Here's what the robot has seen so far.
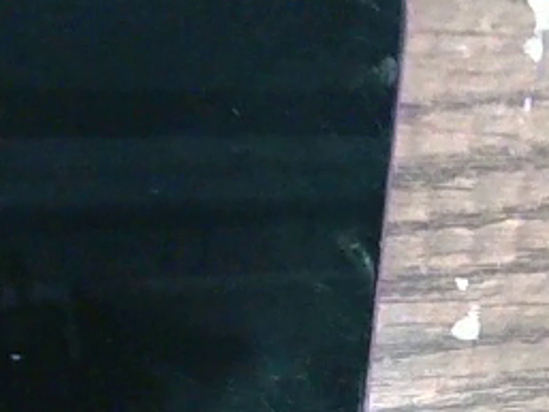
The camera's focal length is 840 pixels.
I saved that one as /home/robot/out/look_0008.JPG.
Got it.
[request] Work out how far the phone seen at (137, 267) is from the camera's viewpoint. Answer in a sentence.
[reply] The depth is 11.6 cm.
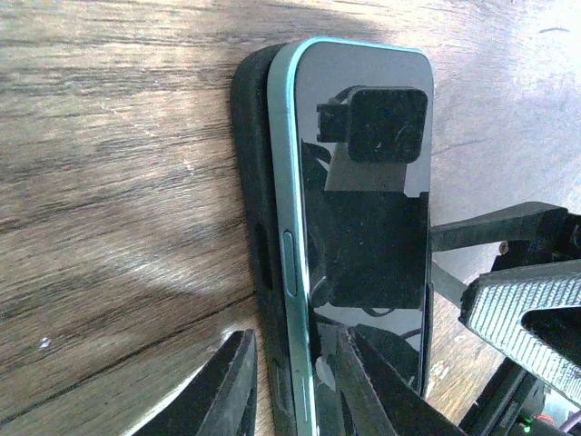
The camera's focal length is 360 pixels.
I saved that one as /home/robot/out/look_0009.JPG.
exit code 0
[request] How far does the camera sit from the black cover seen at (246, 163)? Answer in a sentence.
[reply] The depth is 9.1 cm.
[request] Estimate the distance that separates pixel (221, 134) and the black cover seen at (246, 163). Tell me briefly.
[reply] Estimated: 0.9 cm.
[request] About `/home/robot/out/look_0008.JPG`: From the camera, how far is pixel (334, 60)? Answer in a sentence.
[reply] It's about 12.6 cm away.
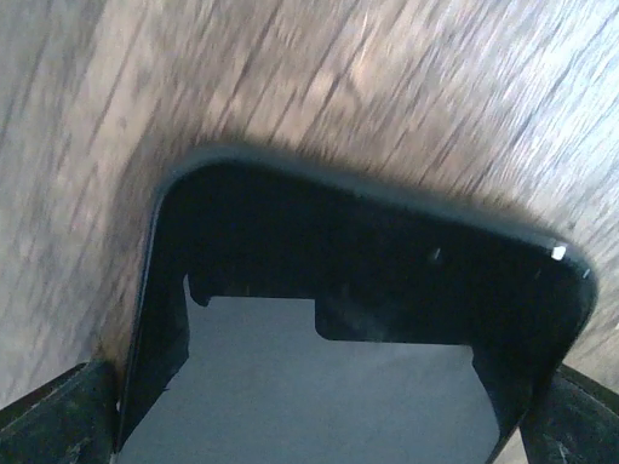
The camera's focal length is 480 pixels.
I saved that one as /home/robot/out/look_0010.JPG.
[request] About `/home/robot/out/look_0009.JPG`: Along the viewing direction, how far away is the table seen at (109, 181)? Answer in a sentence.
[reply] I'd say 7.4 cm.
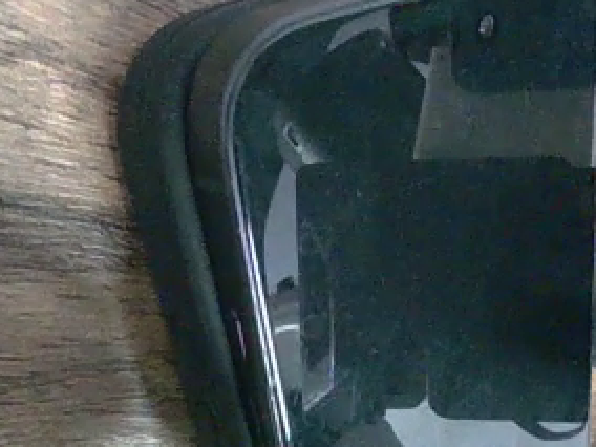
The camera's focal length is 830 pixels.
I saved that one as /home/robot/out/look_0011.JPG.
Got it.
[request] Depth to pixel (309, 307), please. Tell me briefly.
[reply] Approximately 9.7 cm.
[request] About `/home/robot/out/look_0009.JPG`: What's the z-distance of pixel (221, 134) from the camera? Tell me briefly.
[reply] Looks like 9.0 cm.
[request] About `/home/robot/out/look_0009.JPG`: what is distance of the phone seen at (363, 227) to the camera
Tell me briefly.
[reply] Roughly 10.6 cm from the viewpoint.
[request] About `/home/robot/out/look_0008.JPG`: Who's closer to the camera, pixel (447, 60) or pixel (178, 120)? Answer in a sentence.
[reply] Pixel (178, 120) is nearer the lens.
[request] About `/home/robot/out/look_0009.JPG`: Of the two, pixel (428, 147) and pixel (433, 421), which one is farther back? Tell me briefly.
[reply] Pixel (428, 147), I'd say.
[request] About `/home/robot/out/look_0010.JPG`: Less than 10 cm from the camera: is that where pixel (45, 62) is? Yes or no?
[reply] Yes
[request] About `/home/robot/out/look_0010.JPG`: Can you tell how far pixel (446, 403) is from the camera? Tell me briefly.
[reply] 9.4 cm or so.
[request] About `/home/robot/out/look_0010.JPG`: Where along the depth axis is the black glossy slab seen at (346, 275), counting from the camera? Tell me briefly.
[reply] Close to 8.2 cm.
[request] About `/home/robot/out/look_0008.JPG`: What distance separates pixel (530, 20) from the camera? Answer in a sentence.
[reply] That's 14.9 cm.
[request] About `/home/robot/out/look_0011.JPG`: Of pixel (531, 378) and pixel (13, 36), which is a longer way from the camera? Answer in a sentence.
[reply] Pixel (531, 378) is the farther one.
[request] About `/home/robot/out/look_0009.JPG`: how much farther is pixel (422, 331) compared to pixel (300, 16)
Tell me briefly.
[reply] 3.5 cm more distance.
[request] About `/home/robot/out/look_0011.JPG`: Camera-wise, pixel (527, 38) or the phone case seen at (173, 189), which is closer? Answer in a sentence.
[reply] The phone case seen at (173, 189) is in front.
